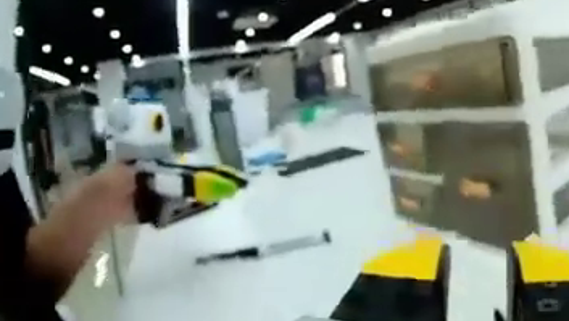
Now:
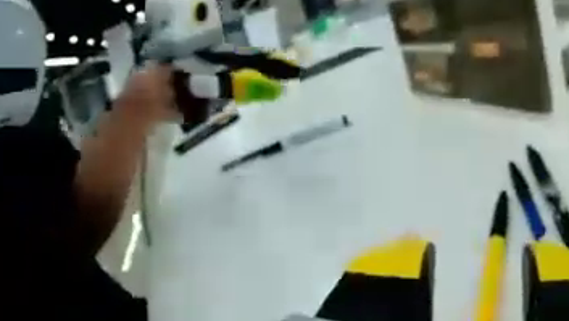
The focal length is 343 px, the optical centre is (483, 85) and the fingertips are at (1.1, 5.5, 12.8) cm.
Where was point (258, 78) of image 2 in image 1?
[222, 181]
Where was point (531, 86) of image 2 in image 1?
[520, 227]
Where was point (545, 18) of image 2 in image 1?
[539, 162]
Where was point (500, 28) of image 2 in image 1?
[492, 167]
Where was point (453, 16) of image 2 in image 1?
[444, 148]
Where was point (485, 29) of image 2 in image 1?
[477, 167]
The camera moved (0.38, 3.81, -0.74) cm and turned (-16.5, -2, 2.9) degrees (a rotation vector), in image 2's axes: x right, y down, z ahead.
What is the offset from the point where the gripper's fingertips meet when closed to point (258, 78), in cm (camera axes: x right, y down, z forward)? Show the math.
Same point in image 1: (222, 181)
Lens distortion: too large to triangulate
Depth by eye ≈ 24.8 cm
Right of the camera ≈ -19.2 cm
Down from the camera ≈ -0.6 cm
From the fingertips = (right, down, depth) − fingertips = (-19.2, -0.6, 24.8) − (1.1, 5.5, 12.8) = (-20.3, -6.1, 12.0) cm
Would the fingertips close on that exact spot? no
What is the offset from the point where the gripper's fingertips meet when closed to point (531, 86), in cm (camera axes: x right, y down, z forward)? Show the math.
Same point in image 1: (520, 227)
Lens distortion: too large to triangulate
Depth by eye ≈ 31.7 cm
Right of the camera = (x − centre x) × depth ÷ focal length = (531 − 483) × 31.7 ÷ 343 = 4.4 cm
Down from the camera = (y − centre y) × depth ÷ focal length = (86 − 85) × 31.7 ÷ 343 = 0.1 cm
From the fingertips = (right, down, depth) − fingertips = (4.4, 0.1, 31.7) − (1.1, 5.5, 12.8) = (3.3, -5.4, 18.9) cm
Would the fingertips close on that exact spot? no
